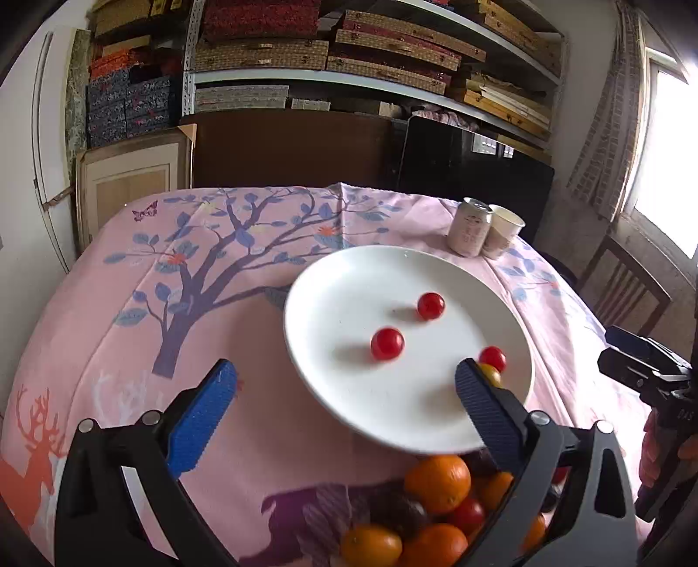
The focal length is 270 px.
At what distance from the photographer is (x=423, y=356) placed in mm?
247

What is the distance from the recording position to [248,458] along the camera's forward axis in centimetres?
15.7

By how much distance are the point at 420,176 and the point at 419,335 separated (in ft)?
3.14

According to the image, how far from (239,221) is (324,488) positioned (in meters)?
0.39

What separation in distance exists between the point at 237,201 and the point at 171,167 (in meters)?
0.70

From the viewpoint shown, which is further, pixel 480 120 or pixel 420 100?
pixel 480 120

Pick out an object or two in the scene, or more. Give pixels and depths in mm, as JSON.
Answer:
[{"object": "white plate", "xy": [349, 393], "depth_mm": 202}, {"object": "worktop", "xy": [271, 436], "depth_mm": 173}]

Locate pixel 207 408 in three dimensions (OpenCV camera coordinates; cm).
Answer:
(-4.9, 4.3, 7.9)

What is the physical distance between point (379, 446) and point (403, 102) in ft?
4.39

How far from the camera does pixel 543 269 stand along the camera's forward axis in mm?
423

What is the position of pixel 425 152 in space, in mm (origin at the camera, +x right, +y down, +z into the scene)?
(331, -558, 976)

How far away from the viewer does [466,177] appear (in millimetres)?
1058

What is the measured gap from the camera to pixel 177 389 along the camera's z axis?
18.3 centimetres

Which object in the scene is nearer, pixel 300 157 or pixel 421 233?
pixel 421 233

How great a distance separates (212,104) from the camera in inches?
31.99

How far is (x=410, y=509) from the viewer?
115mm

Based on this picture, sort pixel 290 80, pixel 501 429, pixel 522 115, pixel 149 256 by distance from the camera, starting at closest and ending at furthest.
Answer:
1. pixel 501 429
2. pixel 149 256
3. pixel 290 80
4. pixel 522 115

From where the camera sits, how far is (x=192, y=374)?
0.20m
